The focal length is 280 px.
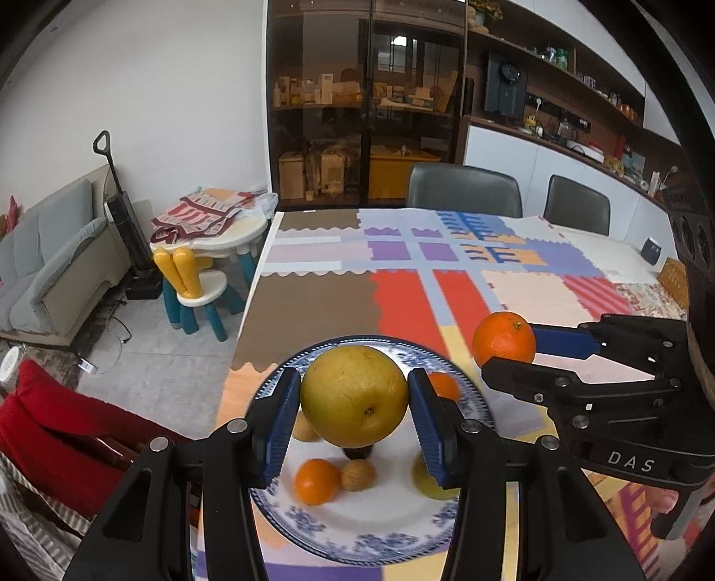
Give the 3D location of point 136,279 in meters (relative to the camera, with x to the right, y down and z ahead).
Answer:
(-1.507, -0.094, 1.444)

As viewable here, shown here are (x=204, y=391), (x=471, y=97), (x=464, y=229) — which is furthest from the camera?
(x=471, y=97)

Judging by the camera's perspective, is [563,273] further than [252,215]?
No

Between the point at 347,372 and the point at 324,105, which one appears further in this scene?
the point at 324,105

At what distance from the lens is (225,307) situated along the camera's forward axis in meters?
1.393

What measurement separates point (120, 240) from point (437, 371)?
6.753 ft

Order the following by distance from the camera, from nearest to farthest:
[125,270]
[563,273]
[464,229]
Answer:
[563,273] → [464,229] → [125,270]

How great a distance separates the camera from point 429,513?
0.497 feet

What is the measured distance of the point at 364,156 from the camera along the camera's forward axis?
1.112 m

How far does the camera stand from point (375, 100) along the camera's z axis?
992mm

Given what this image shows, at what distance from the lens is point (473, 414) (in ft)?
0.715

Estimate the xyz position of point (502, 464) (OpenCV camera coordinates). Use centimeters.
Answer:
(4.0, 4.7, 5.7)

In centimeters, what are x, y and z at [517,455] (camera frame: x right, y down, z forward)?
(5.1, 5.1, 6.4)

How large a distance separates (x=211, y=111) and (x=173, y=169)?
16.62 inches

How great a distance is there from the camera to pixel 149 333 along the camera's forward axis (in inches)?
47.70

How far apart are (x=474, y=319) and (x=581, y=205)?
36.54 inches

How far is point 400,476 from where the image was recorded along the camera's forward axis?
0.182 metres

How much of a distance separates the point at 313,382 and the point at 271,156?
120.6cm

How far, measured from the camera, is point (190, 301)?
1.077 meters

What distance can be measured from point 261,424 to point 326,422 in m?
0.031

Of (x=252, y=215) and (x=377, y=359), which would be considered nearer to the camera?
(x=377, y=359)

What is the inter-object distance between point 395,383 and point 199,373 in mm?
1247

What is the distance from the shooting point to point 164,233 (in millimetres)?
1006
